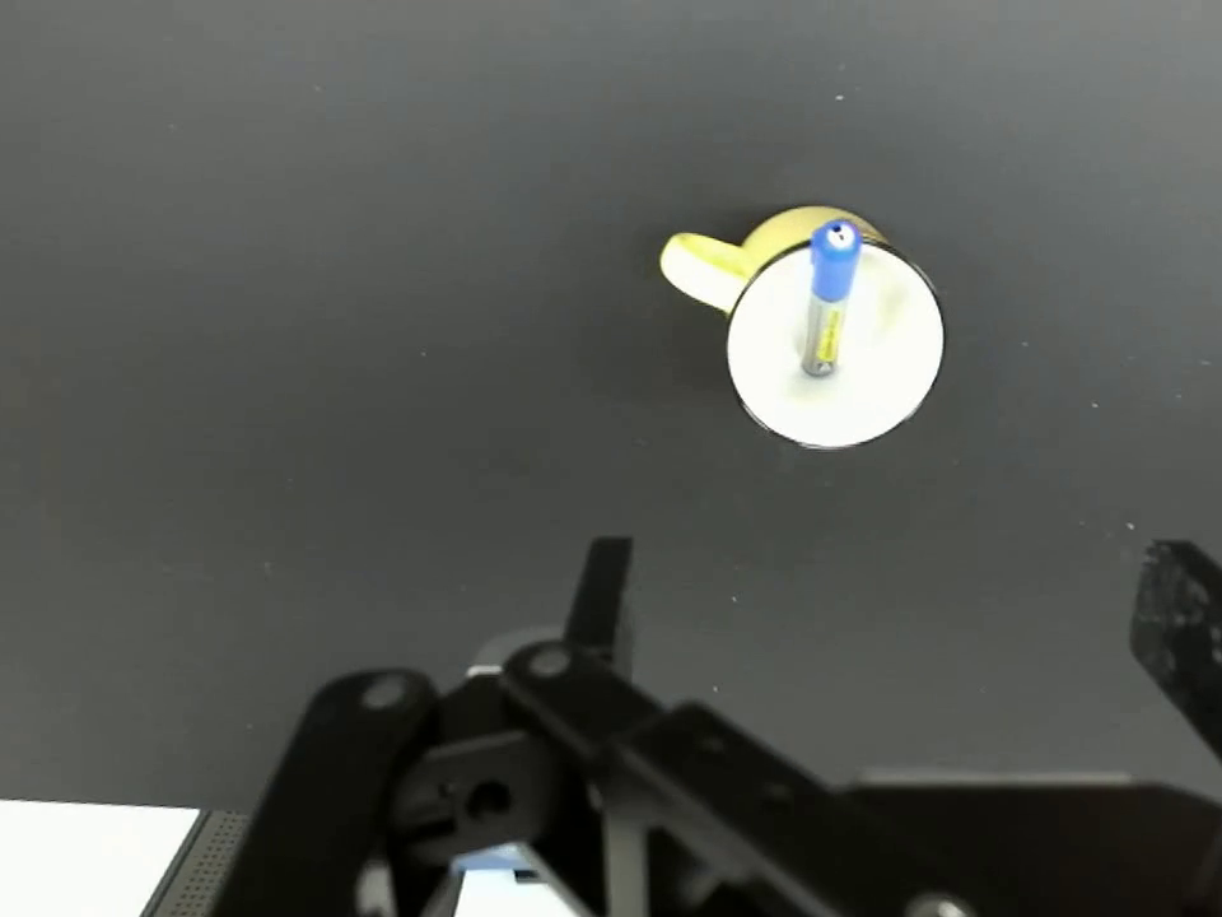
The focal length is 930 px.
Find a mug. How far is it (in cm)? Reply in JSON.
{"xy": [892, 345], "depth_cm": 40.3}
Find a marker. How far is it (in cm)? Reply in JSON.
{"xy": [831, 301], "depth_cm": 38.9}
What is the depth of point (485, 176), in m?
0.444
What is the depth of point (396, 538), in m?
0.533
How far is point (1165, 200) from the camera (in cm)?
46.1
